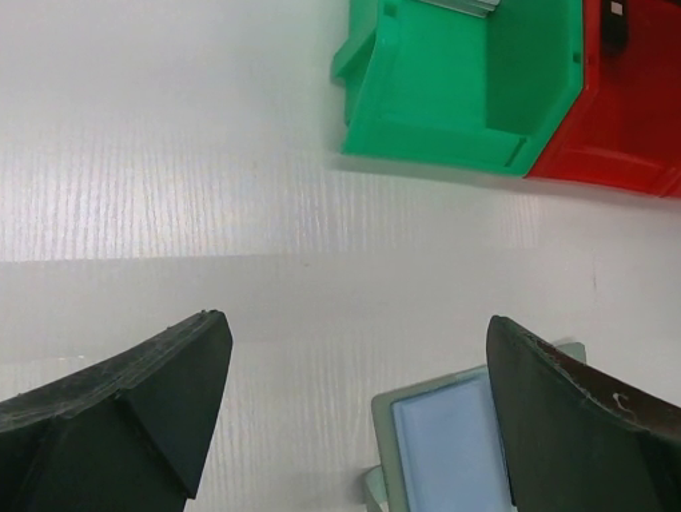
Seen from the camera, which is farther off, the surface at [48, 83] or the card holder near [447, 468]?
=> The card holder near [447, 468] is further away.
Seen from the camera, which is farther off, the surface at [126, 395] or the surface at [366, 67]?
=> The surface at [366, 67] is further away.
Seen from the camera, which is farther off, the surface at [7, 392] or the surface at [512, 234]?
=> The surface at [512, 234] is further away.
